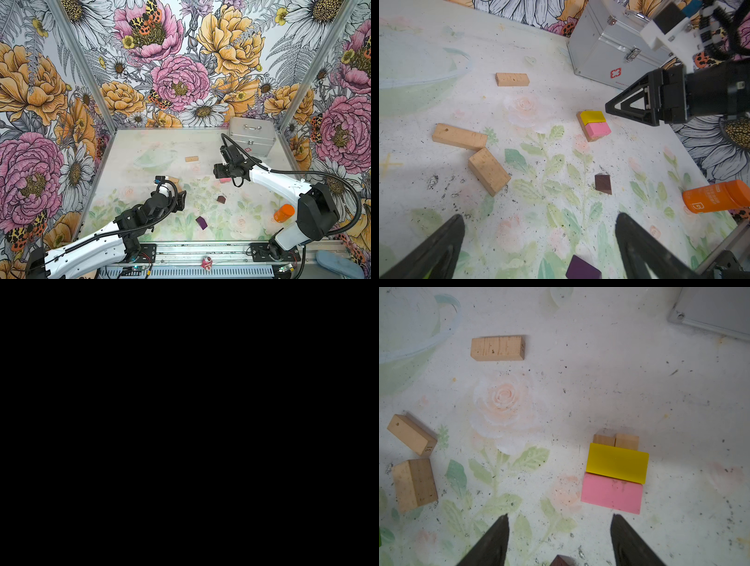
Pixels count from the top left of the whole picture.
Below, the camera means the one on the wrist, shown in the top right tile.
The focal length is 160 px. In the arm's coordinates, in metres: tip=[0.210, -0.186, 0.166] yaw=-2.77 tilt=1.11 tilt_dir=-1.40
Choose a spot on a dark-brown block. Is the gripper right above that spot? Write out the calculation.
Dark-brown block: pixel (602, 184)
Where the gripper would land: (495, 239)
Error right in the picture ≈ 0.195 m
Error up in the picture ≈ 0.090 m
Picture right, in the arm's axes = (cos(yaw), sin(yaw)) = (cos(-2.77), sin(-2.77)) = (-0.932, -0.363)
Picture up, in the arm's axes = (-sin(yaw), cos(yaw)) = (0.363, -0.932)
Move = error right × picture right + error up × picture up = 0.195 × (-0.932, -0.363) + 0.090 × (0.363, -0.932) = (-0.149, -0.155) m
Goal = tip + move = (0.210, -0.186) + (-0.149, -0.155) = (0.061, -0.341) m
Distance to move = √((-0.149)² + (-0.155)²) = 0.215 m
Lined up (within 0.02 m)? 0.215 ≥ 0.02, so no
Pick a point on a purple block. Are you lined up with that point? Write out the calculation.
Purple block: pixel (583, 270)
Where the gripper would land: (495, 239)
Error right in the picture ≈ 0.125 m
Error up in the picture ≈ -0.033 m
Picture right, in the arm's axes = (cos(yaw), sin(yaw)) = (cos(-2.77), sin(-2.77)) = (-0.932, -0.363)
Picture up, in the arm's axes = (-sin(yaw), cos(yaw)) = (0.363, -0.932)
Move = error right × picture right + error up × picture up = 0.125 × (-0.932, -0.363) + (-0.033) × (0.363, -0.932) = (-0.128, -0.015) m
Goal = tip + move = (0.210, -0.186) + (-0.128, -0.015) = (0.082, -0.201) m
Distance to move = √((-0.128)² + (-0.015)²) = 0.129 m
Lined up (within 0.02 m)? 0.129 ≥ 0.02, so no
